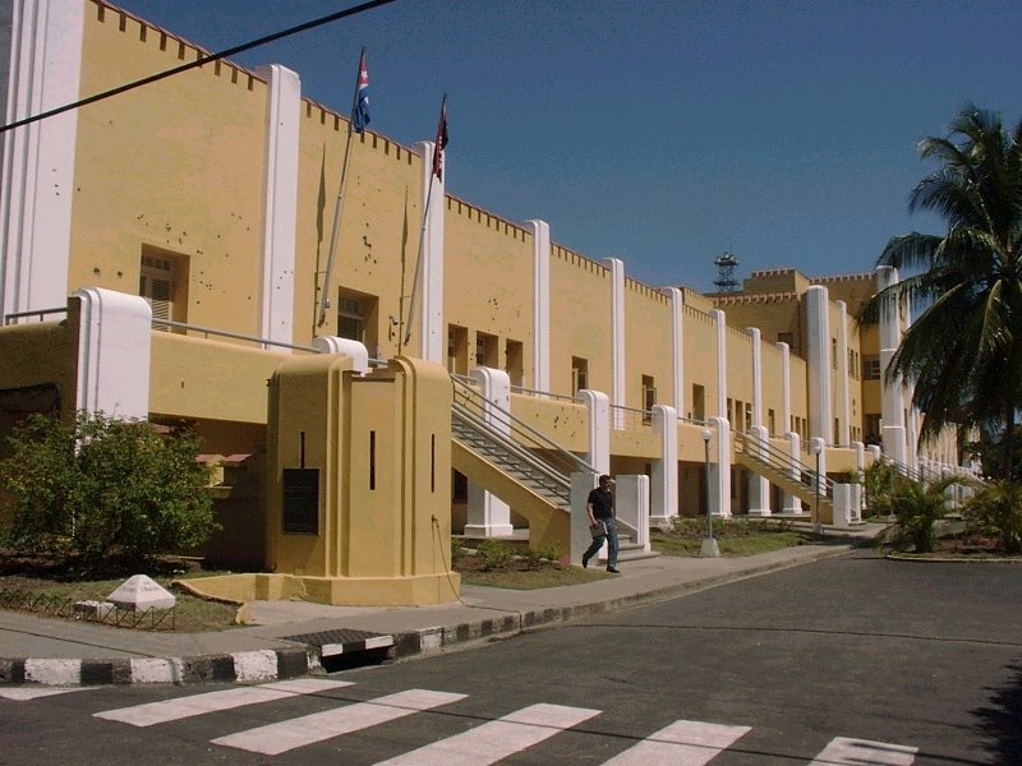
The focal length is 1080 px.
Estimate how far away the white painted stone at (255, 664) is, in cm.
964.8
